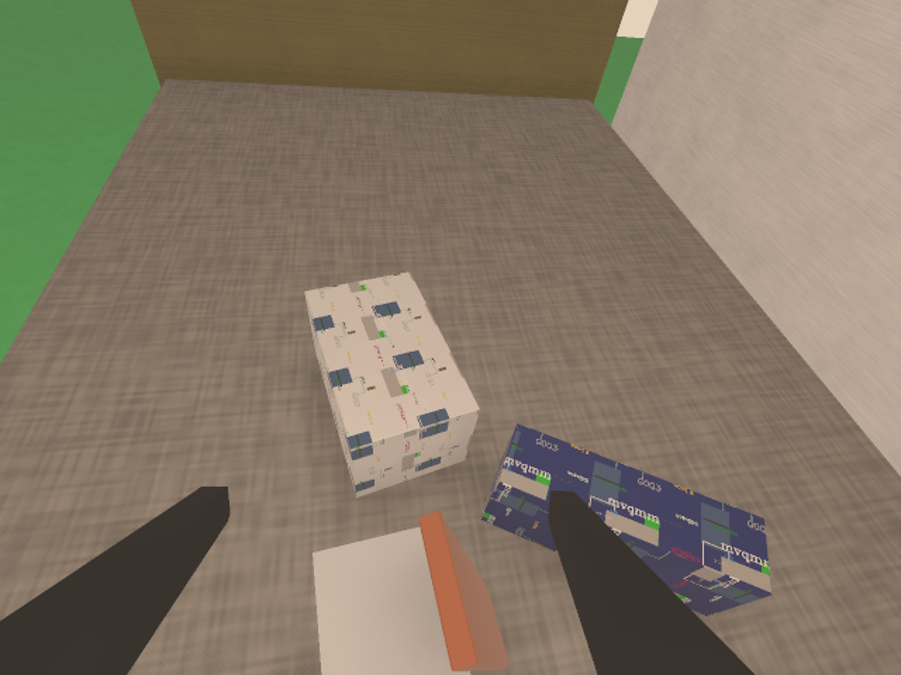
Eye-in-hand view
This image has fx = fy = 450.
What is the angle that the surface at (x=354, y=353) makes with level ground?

Roughly 0°

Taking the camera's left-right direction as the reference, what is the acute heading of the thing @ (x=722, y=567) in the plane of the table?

Roughly 21°

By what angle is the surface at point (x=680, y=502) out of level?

Roughly 0°

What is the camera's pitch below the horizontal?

Roughly 49°

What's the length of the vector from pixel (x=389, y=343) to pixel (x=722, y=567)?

Roughly 24 centimeters

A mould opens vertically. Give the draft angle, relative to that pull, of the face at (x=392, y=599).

Roughly 90°

